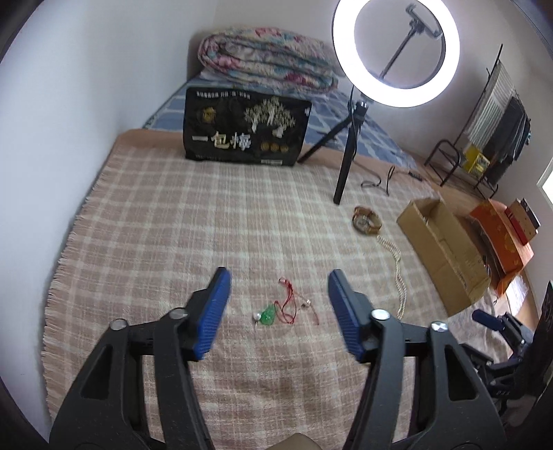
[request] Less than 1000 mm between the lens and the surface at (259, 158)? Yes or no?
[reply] yes
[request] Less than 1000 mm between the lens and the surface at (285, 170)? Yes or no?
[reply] yes
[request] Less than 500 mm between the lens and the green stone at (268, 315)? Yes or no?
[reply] yes
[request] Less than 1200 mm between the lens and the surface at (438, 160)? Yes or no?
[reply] no
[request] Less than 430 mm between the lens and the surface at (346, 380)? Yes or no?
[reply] yes
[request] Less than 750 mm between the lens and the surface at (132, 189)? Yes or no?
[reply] yes
